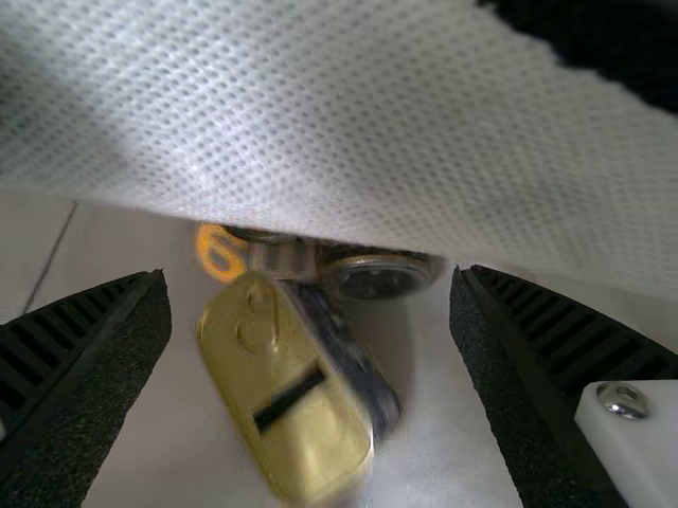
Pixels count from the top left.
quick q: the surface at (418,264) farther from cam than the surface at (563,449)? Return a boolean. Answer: true
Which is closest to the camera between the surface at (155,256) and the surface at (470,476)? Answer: surface at (470,476)
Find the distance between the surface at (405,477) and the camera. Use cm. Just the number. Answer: 20.9
